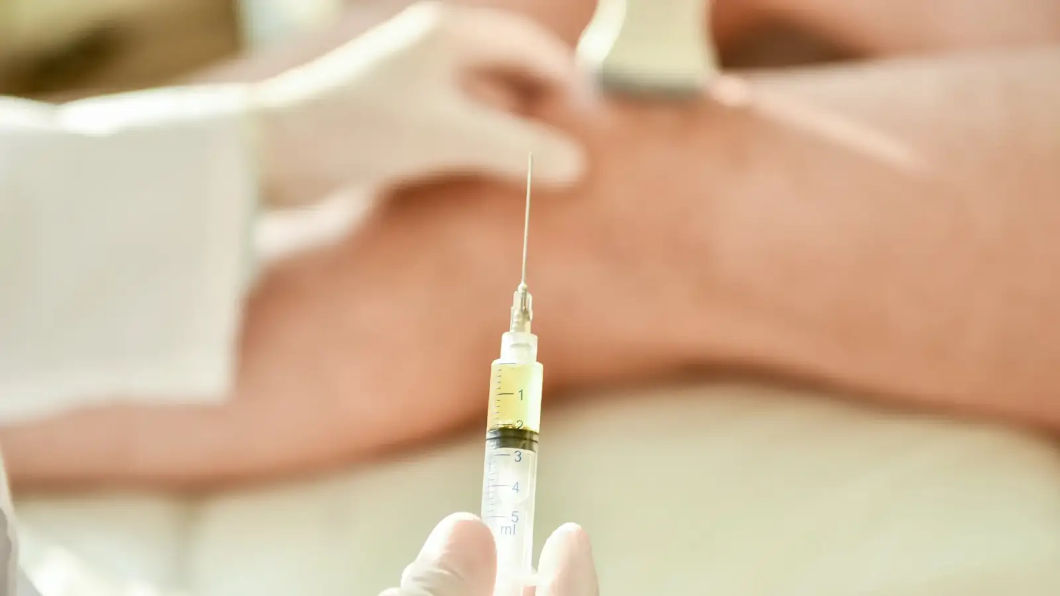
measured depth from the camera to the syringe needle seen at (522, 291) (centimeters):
38.2
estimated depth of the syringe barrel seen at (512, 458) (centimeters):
37.8
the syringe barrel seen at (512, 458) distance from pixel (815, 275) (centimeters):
17.3
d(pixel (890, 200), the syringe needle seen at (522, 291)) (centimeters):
17.6
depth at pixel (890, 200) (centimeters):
50.5
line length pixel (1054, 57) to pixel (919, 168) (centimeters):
7.1
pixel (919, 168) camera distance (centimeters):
50.6
